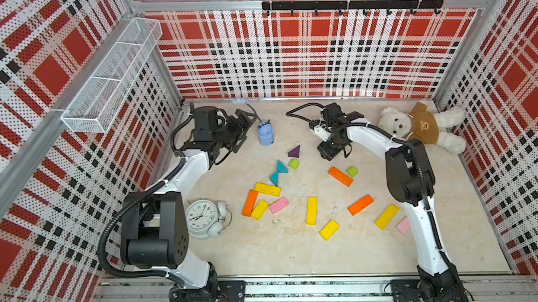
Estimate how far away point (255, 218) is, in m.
0.890
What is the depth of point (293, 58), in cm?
112.5
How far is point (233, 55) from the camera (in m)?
1.108
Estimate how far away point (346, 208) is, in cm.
91.2
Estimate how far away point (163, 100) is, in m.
1.163
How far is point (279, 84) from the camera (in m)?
1.243
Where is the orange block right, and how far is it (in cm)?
(356, 207), 90.8 cm
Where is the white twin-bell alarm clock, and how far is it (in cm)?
(206, 219), 84.7 cm
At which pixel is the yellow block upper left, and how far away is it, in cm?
(272, 190), 94.2 cm
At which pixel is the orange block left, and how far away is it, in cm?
(252, 197), 93.5 cm
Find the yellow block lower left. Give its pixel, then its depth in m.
(261, 206), 0.909 m
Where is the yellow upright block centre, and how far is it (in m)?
(312, 219), 0.881 m
